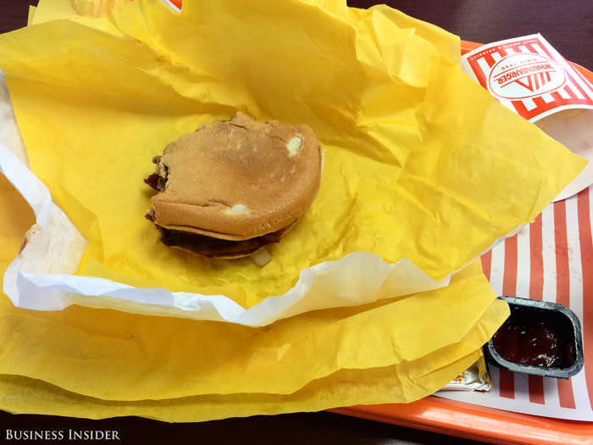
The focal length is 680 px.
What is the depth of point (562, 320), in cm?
40.4
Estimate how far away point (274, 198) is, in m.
0.422
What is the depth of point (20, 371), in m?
0.353
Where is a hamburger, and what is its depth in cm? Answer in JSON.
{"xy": [234, 186], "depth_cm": 42.7}
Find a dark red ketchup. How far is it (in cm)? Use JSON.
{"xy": [536, 338], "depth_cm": 40.7}
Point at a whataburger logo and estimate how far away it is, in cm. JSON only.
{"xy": [524, 76], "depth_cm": 44.6}
